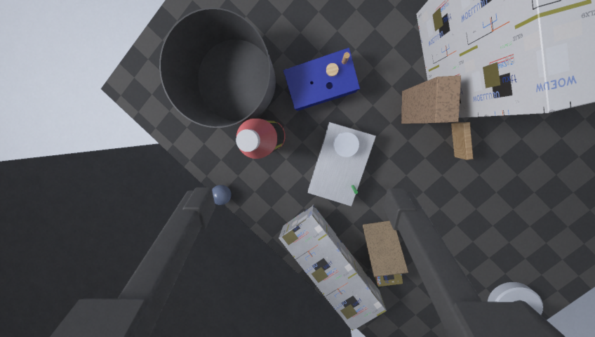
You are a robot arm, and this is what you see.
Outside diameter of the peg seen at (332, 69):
1.9 cm
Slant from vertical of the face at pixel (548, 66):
89 degrees
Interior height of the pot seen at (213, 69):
10.2 cm
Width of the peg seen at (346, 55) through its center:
0.8 cm
